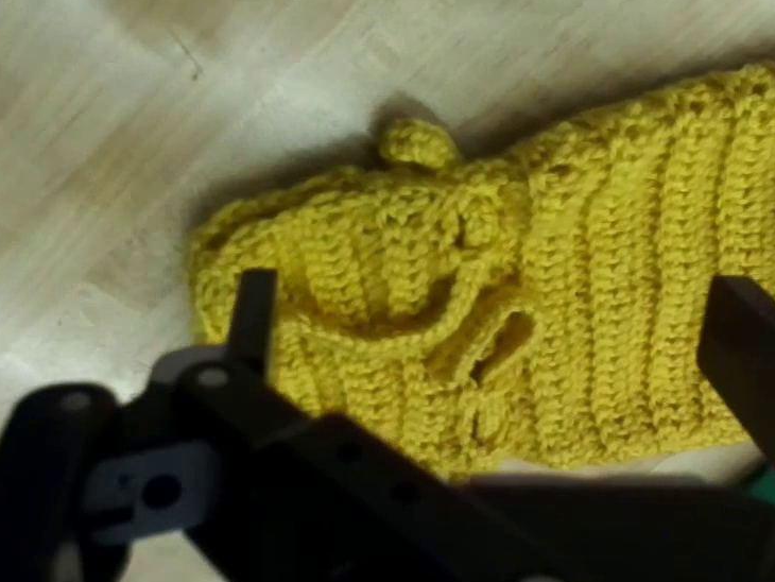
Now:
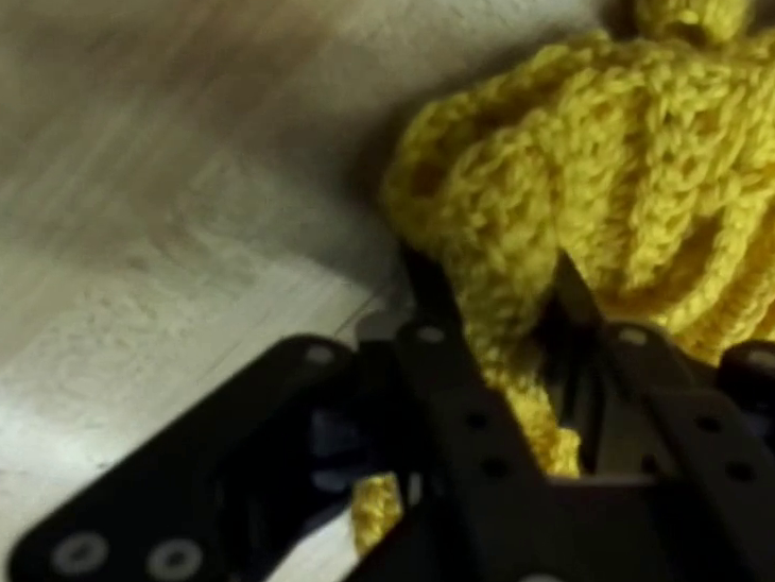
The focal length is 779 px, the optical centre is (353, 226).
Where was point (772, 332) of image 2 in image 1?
[507, 360]
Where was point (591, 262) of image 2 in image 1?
[367, 298]
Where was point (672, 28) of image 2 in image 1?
[399, 162]
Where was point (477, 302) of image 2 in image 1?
[267, 327]
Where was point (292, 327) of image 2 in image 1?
[183, 332]
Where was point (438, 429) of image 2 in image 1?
on the gripper
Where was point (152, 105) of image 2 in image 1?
[85, 209]
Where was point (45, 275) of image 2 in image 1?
[33, 296]
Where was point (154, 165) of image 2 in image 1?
[89, 239]
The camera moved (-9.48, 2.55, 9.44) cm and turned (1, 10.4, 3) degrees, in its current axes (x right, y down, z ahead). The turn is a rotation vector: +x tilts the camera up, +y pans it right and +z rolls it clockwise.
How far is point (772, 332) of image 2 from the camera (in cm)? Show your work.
In image 1: (507, 360)
Lens distortion: small
Without the rotation = (507, 360) rotated by (-1, -10.4, -3) degrees = (371, 367)
Parallax in x = 371 - 772 = -401 px
Pixels from centre = 371 - 353 = 18 px
Depth = (focal length * move right - pixels from centre * move ahead) / parallax = (779 * (-9.48) - 18 * 9.44) / (-401) = (-7384.92 - 169.92) / (-401) = -7554.84 / (-401) = 18.8 cm
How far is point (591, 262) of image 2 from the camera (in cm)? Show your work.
In image 1: (367, 298)
Lens distortion: small
Without the rotation = (367, 298) rotated by (-1, -10.4, -3) degrees = (229, 316)
Parallax in x = 229 - 591 = -362 px
Pixels from centre = 229 - 353 = -124 px
Depth = (focal length * move right - pixels from centre * move ahead) / parallax = (779 * (-9.48) - (-124) * 9.44) / (-362) = (-7384.92 - (-1170.56)) / (-362) = -6214.36 / (-362) = 17.2 cm
